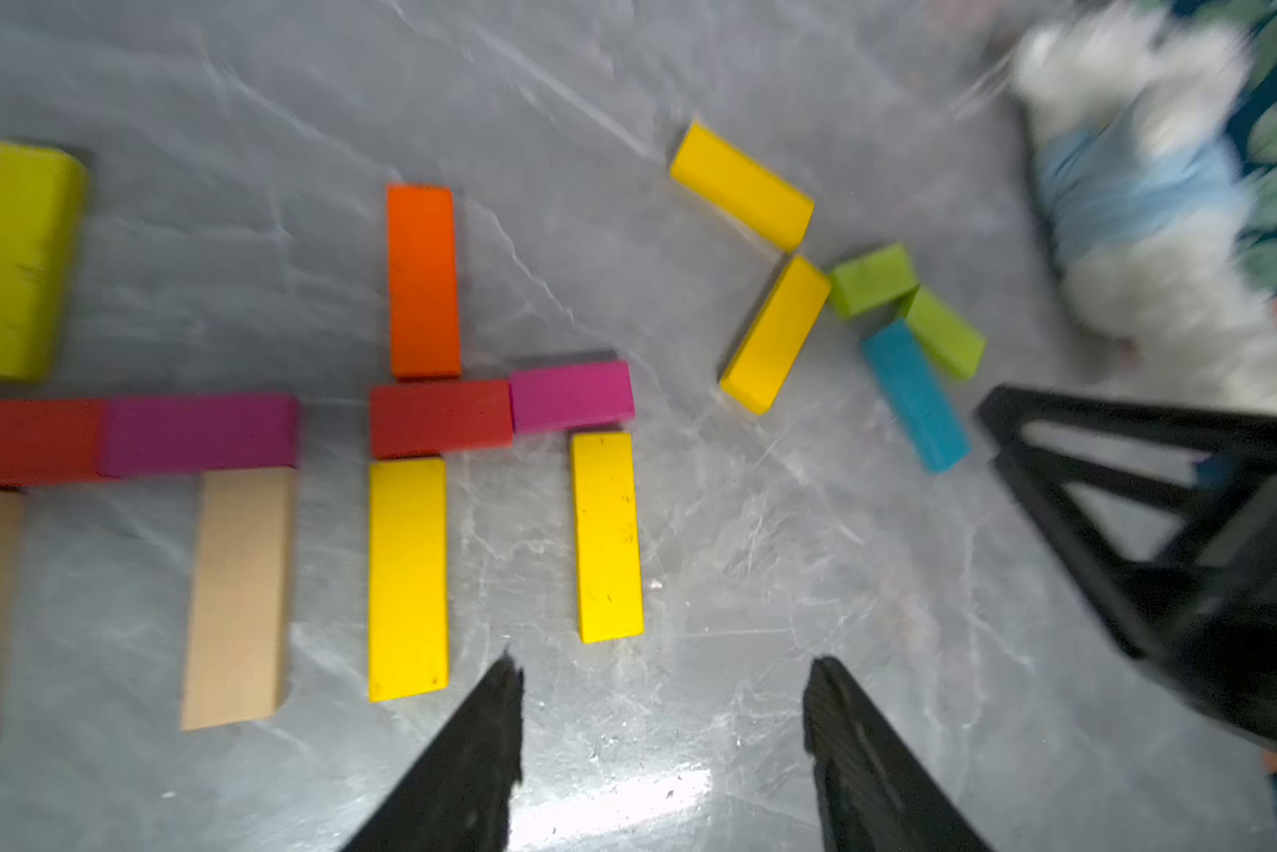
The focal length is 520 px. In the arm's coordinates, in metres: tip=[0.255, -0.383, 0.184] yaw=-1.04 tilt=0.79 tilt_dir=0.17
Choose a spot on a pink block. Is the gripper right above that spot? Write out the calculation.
Pink block: pixel (567, 396)
Where the gripper would land: (555, 593)
Gap right in the image ≈ -0.001 m
Gap up in the image ≈ 0.087 m
Image right, in the arm's axes = (cos(yaw), sin(yaw)) = (cos(-1.04), sin(-1.04)) = (0.506, -0.862)
Image up, in the arm's axes = (-sin(yaw), cos(yaw)) = (0.862, 0.506)
Move = gap right × image right + gap up × image up = -0.001 × (0.506, -0.862) + 0.087 × (0.862, 0.506) = (0.074, 0.045) m
Target = tip + move = (0.255, -0.383) + (0.074, 0.045) = (0.329, -0.338) m
Length of the move = √(0.074² + 0.045²) = 0.087 m
Lined up (within 0.02 m)? 0.087 ≥ 0.02, so no
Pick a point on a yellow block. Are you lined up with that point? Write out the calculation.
Yellow block: pixel (711, 169)
Where the gripper would land: (555, 593)
Gap right in the image ≈ 0.077 m
Gap up in the image ≈ 0.222 m
Image right, in the arm's axes = (cos(yaw), sin(yaw)) = (cos(-1.04), sin(-1.04)) = (0.506, -0.862)
Image up, in the arm's axes = (-sin(yaw), cos(yaw)) = (0.862, 0.506)
Move = gap right × image right + gap up × image up = 0.077 × (0.506, -0.862) + 0.222 × (0.862, 0.506) = (0.230, 0.046) m
Target = tip + move = (0.255, -0.383) + (0.230, 0.046) = (0.485, -0.337) m
Length of the move = √(0.230² + 0.046²) = 0.235 m
Lined up (within 0.02 m)? 0.235 ≥ 0.02, so no
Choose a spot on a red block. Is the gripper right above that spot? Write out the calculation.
Red block: pixel (432, 418)
Where the gripper would land: (555, 593)
Gap right in the image ≈ -0.061 m
Gap up in the image ≈ 0.073 m
Image right, in the arm's axes = (cos(yaw), sin(yaw)) = (cos(-1.04), sin(-1.04)) = (0.506, -0.862)
Image up, in the arm's axes = (-sin(yaw), cos(yaw)) = (0.862, 0.506)
Move = gap right × image right + gap up × image up = -0.061 × (0.506, -0.862) + 0.073 × (0.862, 0.506) = (0.032, 0.090) m
Target = tip + move = (0.255, -0.383) + (0.032, 0.090) = (0.287, -0.293) m
Length of the move = √(0.032² + 0.090²) = 0.096 m
Lined up (within 0.02 m)? 0.096 ≥ 0.02, so no
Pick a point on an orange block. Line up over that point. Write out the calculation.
Orange block: pixel (421, 208)
Where the gripper would land: (555, 593)
Gap right in the image ≈ -0.075 m
Gap up in the image ≈ 0.169 m
Image right, in the arm's axes = (cos(yaw), sin(yaw)) = (cos(-1.04), sin(-1.04)) = (0.506, -0.862)
Image up, in the arm's axes = (-sin(yaw), cos(yaw)) = (0.862, 0.506)
Move = gap right × image right + gap up × image up = -0.075 × (0.506, -0.862) + 0.169 × (0.862, 0.506) = (0.108, 0.150) m
Target = tip + move = (0.255, -0.383) + (0.108, 0.150) = (0.363, -0.233) m
Length of the move = √(0.108² + 0.150²) = 0.185 m
Lined up to begin with (within 0.02 m)? 0.185 ≥ 0.02, so no
